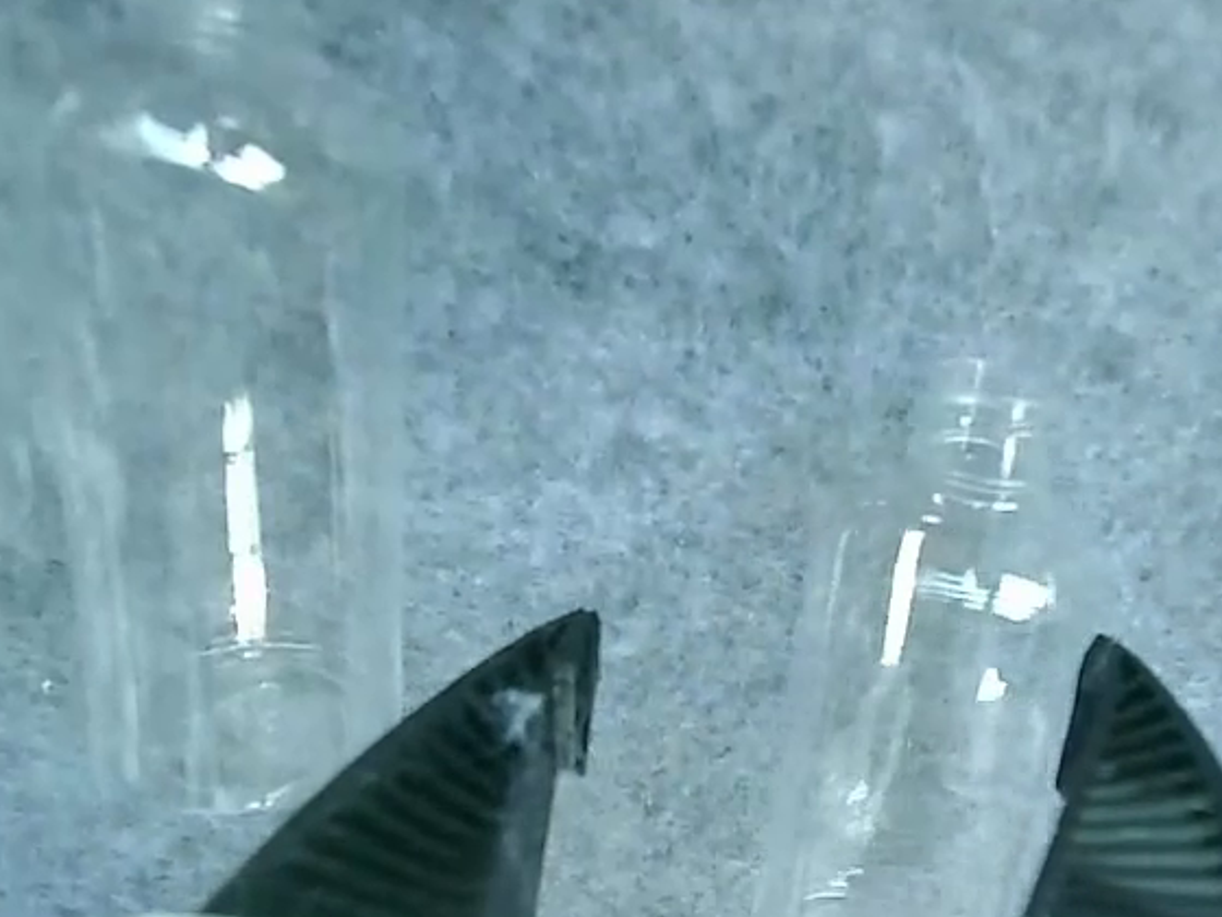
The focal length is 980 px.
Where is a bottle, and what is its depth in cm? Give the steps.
Position in the image: (219, 415)
Edges: (51, 374), (404, 374)
Size in the image = 404 − 51 = 353 px
Physical size ≈ 5.3 cm
Depth = focal length × physical size / size in the image = 980 × 5.3 / 353 = 14.7 cm
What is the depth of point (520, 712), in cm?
10.4
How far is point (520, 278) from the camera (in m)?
0.14
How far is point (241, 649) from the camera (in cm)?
16.7
